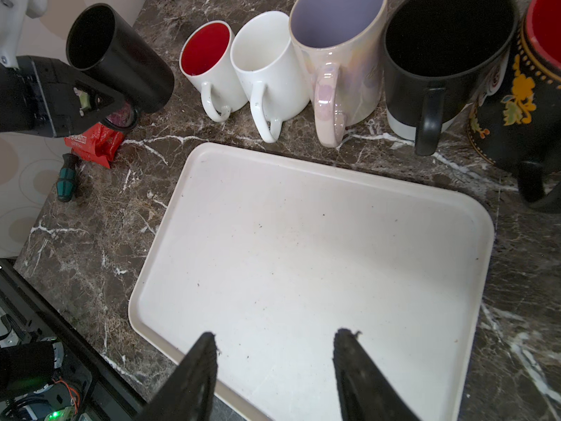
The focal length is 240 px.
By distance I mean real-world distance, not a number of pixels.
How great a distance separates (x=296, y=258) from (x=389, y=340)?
11.8cm

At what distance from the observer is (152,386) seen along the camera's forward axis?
0.30 metres

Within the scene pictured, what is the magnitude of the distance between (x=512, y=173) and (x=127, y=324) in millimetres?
498

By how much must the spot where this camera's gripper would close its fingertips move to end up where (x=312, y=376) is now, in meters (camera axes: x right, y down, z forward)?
(0.036, 0.108, 0.147)

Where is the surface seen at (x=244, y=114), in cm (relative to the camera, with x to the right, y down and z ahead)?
(-5.7, -14.1, 36.7)

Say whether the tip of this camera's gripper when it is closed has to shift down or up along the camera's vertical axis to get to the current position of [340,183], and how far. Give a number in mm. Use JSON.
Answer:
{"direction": "up", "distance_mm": 79}

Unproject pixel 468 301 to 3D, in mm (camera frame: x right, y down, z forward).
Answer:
(167, 76, 213)

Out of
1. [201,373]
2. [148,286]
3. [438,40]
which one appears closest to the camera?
[201,373]

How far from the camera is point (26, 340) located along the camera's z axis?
376mm

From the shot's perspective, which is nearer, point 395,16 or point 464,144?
point 395,16

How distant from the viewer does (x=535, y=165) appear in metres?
0.20

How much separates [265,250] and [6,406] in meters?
0.46

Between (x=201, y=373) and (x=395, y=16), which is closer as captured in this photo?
(x=201, y=373)

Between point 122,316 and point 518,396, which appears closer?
point 518,396

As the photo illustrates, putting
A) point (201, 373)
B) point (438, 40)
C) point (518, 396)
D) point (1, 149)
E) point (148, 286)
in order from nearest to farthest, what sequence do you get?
point (201, 373)
point (518, 396)
point (438, 40)
point (148, 286)
point (1, 149)

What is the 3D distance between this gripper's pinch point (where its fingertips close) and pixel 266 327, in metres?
0.19

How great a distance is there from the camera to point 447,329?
0.704 feet

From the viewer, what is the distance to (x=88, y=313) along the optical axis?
14.65 inches

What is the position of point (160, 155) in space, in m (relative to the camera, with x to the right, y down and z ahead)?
(-0.212, -0.090, 0.408)

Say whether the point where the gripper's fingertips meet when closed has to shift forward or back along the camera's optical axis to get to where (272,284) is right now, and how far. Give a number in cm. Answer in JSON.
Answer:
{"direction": "forward", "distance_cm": 18.5}

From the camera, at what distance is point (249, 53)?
297 millimetres

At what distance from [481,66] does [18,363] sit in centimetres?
58.5

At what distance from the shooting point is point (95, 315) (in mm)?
367

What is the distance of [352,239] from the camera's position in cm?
26.2

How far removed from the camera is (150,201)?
0.39 metres

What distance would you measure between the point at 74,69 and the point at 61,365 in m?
0.39

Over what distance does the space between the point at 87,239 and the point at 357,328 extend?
46.8 cm
